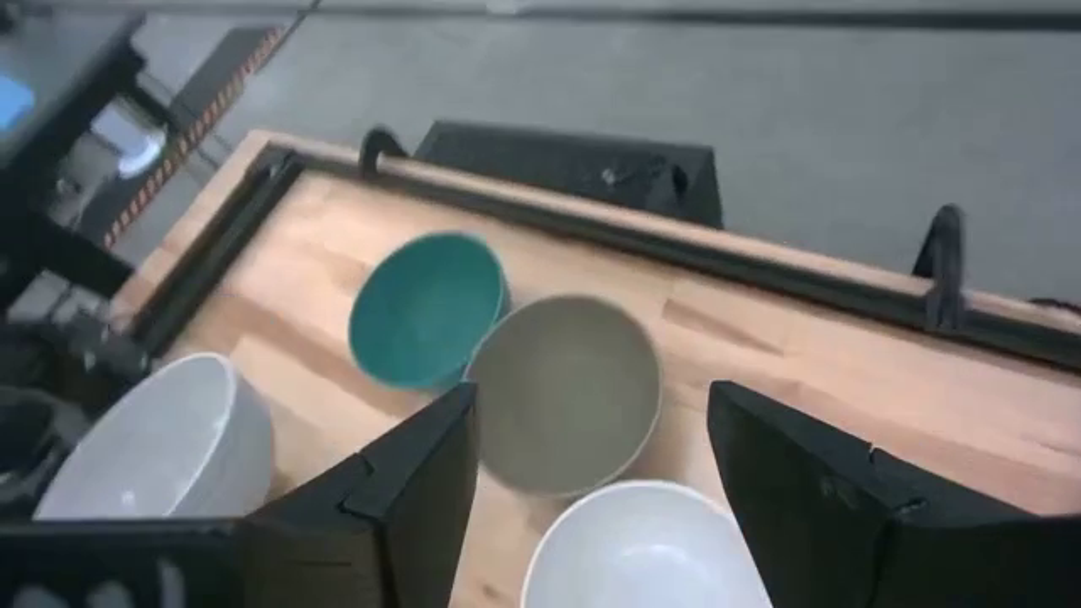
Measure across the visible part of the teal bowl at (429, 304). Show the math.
Real size: about 15.0 cm
Opposite edges: (379, 381), (474, 237)
Apparent size = sqrt((474 - 379)^2 + (381 - 237)^2) = 173 px
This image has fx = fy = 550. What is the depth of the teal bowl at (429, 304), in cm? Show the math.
Distance from the camera = focal length * real size / apparent size = 550 * 15.0 / 173 = 47.7 cm
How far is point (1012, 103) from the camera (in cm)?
135.6
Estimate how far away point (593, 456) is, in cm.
39.3
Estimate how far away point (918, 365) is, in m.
0.38
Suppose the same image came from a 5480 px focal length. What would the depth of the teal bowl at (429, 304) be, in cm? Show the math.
Distance from the camera = focal length * real size / apparent size = 5480 * 15.0 / 173 = 475.1 cm
